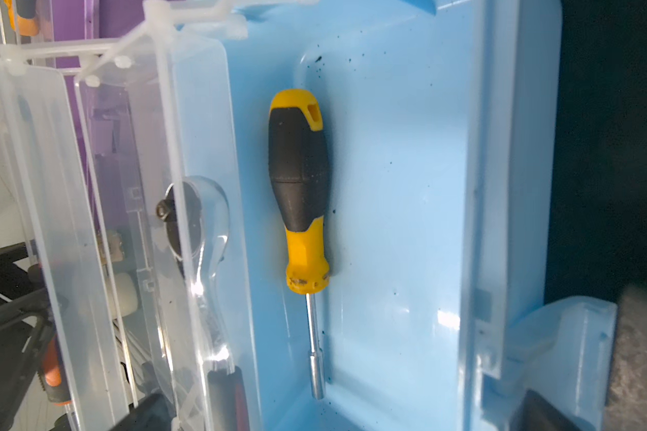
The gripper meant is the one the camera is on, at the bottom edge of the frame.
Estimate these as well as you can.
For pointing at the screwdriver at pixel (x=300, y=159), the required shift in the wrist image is up.
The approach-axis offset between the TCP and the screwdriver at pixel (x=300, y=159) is 102 mm.
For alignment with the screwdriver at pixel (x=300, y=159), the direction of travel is left.
